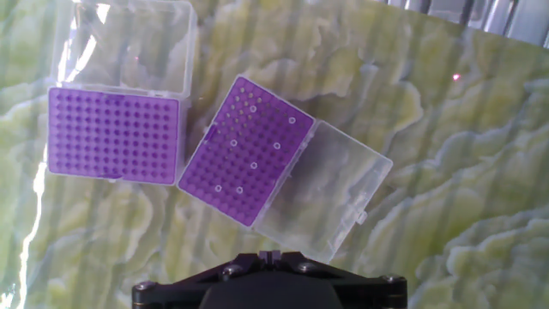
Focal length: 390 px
How much distance separates the camera from the purple rack near (246,151)? Reply in plain English.
Answer: About 0.355 m.
is the purple rack near (246,151) thinner than 0.12 m across
Answer: Yes
The purple rack near (246,151): how long? Reply in plain English.
Answer: 0.118 m.
